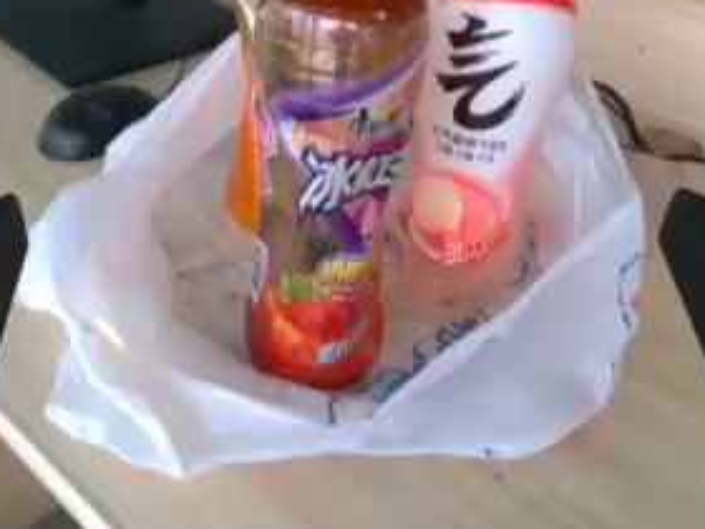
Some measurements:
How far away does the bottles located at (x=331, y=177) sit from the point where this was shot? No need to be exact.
roughly 12 inches
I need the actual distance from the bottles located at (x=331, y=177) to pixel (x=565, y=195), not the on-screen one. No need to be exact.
roughly 6 inches
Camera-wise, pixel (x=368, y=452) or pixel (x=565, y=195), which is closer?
pixel (x=368, y=452)
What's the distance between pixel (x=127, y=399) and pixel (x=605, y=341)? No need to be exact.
roughly 8 inches
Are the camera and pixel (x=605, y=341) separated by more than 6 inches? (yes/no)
yes
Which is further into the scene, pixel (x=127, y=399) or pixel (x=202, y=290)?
pixel (x=202, y=290)
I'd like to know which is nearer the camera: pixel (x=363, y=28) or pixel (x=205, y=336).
pixel (x=363, y=28)
